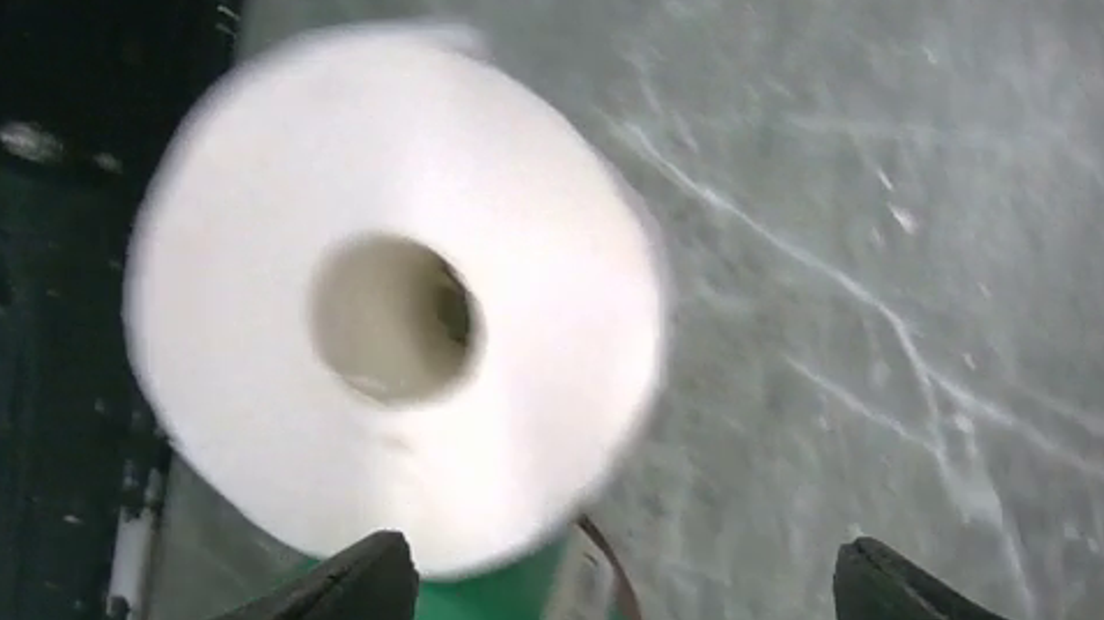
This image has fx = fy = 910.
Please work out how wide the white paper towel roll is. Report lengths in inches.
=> I'd estimate 4.3 inches.
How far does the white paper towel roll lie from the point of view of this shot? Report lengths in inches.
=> I'd say 8.2 inches.
